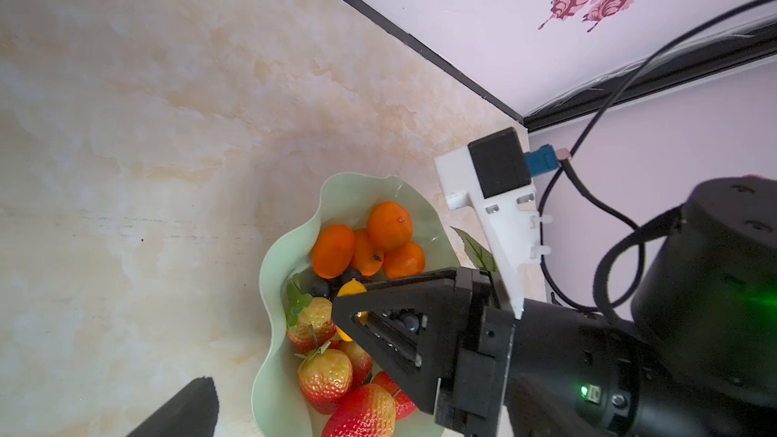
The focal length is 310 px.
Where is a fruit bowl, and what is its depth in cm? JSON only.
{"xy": [289, 422], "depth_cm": 19.5}
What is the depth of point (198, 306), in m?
0.215
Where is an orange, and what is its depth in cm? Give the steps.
Position in the image: (390, 227)
Edge pixels: (381, 204), (397, 247)
Size in the image = √((397 − 381)² + (247 − 204)²) = 46 px
Actual size ≈ 3.8 cm
Distance from the camera = focal length × actual size / size in the image = 310 × 3.8 / 46 = 25.6 cm
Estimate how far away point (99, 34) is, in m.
0.197
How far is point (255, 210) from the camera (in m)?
0.251
